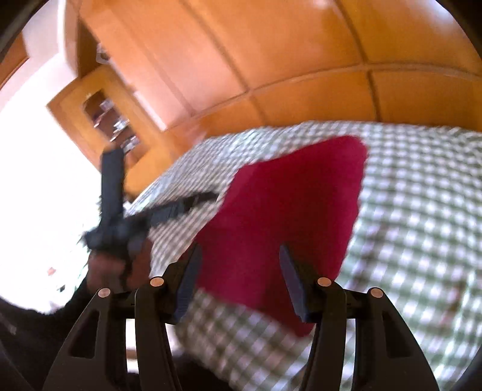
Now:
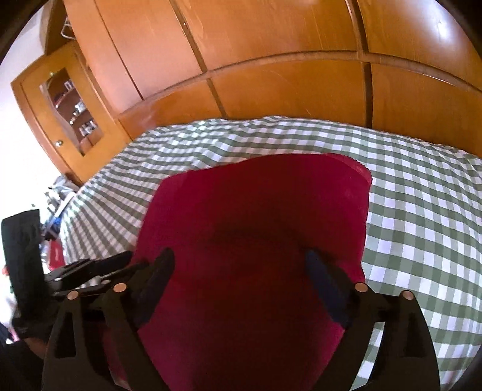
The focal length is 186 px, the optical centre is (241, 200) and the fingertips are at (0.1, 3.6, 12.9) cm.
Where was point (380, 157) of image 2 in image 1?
[381, 143]
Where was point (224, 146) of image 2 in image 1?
[272, 148]
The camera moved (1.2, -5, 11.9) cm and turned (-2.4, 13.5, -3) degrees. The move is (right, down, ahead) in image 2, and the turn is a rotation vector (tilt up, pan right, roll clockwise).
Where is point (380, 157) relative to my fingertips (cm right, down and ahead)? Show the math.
Same point in image 1: (381, 143)
Lens distortion: too large to triangulate
Depth: about 20.1 cm
Right of the camera: about 19.3 cm
Down from the camera: about -6.0 cm
From the fingertips = (right, down, depth) - fingertips = (19.3, -6.0, 20.1) - (0.1, 3.6, 12.9) = (19.2, -9.6, 7.2) cm
Between the fingers? no
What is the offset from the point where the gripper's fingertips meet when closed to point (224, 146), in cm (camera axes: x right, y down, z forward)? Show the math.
Same point in image 1: (272, 148)
Lens distortion: small
Without the rotation = (272, 148) rotated by (2.4, -13.5, 3) degrees = (231, 141)
Disparity in x = 231 - 224 = 7 px, too small to triangulate
Depth: about 33.8 cm
Right of the camera: about -3.3 cm
Down from the camera: about -10.1 cm
From the fingertips = (right, down, depth) - fingertips = (-3.3, -10.1, 33.8) - (0.1, 3.6, 12.9) = (-3.4, -13.7, 20.9) cm
Between the fingers? no
